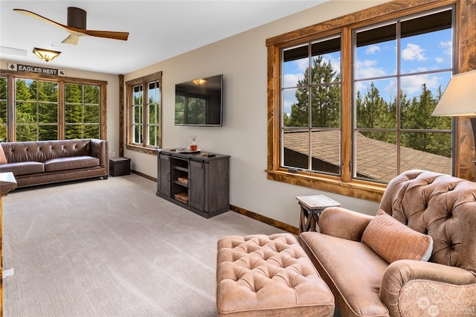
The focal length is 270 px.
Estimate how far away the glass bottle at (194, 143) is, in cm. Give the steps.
Opposite edges: (193, 136), (194, 151)
Actual span ≈ 25.2 cm
Apparent span = √((194 − 193)² + (151 − 136)²) = 15 px
Distance from the camera = focal length × actual span / apparent span = 270 × 25.2 / 15 = 453.6 cm
